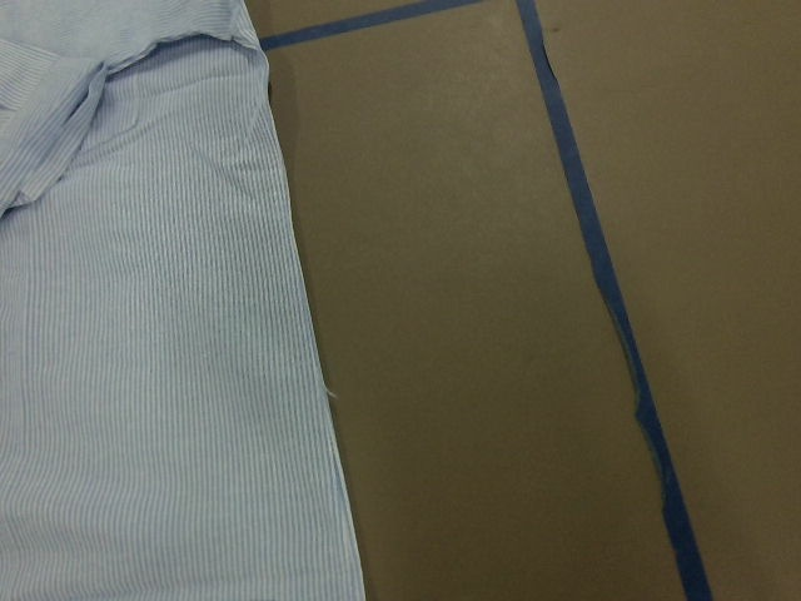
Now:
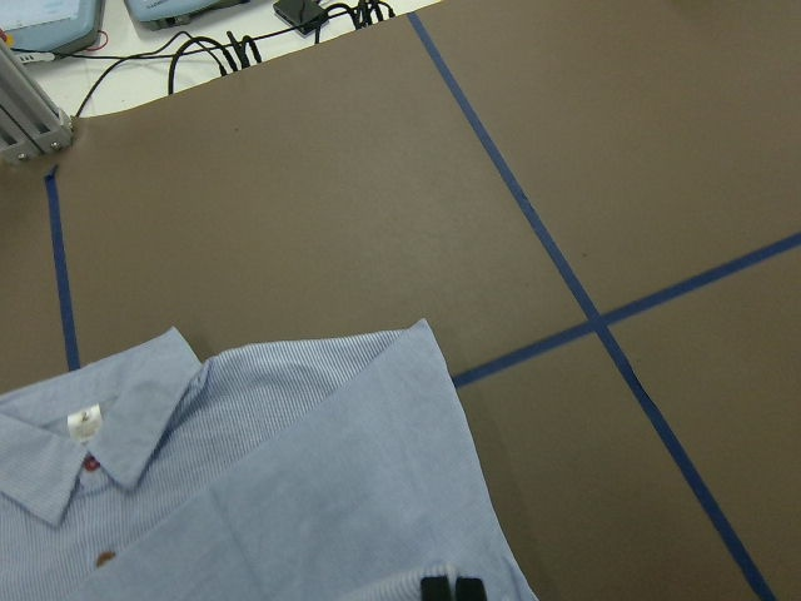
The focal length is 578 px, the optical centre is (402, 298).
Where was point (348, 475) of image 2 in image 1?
[168, 102]
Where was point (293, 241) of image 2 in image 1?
out of view
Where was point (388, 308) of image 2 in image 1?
out of view
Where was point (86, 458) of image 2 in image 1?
out of view
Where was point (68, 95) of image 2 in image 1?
out of view
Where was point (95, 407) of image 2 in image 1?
out of view
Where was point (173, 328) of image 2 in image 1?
out of view
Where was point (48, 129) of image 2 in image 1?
out of view
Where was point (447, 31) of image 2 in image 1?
out of view
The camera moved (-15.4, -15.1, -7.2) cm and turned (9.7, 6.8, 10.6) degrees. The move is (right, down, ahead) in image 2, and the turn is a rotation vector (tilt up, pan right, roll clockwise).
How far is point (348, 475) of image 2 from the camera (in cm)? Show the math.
Same point in image 1: (168, 102)
Lens distortion: small
With the camera's turn undone = (168, 102) rotated by (-9.7, -6.8, -10.6) degrees = (70, 250)
Shift in x = 70 − 348 = -278 px
Pixels from centre = 70 − 402 = -332 px
Depth = (focal length × move right − pixels from centre × move ahead) / shift = (578 × (-15.4) − (-332) × (-7.2)) / (-278) = (-8901.2 − 2390.4) / (-278) = -11291.6 / (-278) = 40.6 cm
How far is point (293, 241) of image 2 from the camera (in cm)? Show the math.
Same point in image 1: out of view, so can't triangulate
Estimated depth ≈ 50.3 cm
